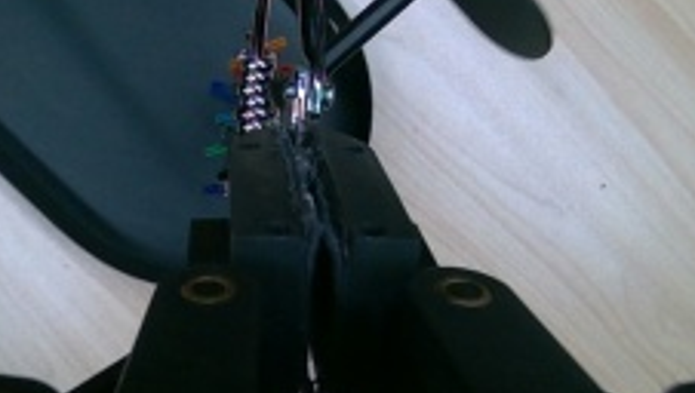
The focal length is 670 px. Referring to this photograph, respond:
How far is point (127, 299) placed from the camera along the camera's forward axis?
0.305 m

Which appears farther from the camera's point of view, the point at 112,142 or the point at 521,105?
the point at 521,105

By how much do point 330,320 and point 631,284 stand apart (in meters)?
0.302

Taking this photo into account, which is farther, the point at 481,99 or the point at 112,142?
the point at 481,99

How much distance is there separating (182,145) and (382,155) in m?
0.094

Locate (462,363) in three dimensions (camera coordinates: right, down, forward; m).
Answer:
(0.010, 0.015, 0.065)

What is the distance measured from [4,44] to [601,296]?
308 millimetres

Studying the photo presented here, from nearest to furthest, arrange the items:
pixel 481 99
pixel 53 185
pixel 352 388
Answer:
pixel 352 388 → pixel 53 185 → pixel 481 99

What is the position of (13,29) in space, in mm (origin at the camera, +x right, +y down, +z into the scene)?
(-152, -76, 283)

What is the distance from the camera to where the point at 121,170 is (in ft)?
0.975

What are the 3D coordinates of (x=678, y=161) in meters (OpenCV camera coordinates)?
(0.157, -0.018, 0.350)

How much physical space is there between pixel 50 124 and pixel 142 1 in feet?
0.232

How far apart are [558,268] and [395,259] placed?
280 mm

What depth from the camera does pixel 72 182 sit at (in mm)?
294

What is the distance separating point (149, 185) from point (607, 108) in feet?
0.727

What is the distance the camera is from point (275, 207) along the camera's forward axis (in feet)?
0.288

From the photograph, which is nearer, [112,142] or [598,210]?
[112,142]

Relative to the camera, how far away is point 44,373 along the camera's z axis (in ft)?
0.988

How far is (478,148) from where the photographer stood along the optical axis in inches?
13.04

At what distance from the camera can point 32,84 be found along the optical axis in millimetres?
286

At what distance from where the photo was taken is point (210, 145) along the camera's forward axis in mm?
304

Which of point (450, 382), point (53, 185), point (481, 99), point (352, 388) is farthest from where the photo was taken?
point (481, 99)

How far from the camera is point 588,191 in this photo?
1.127 ft
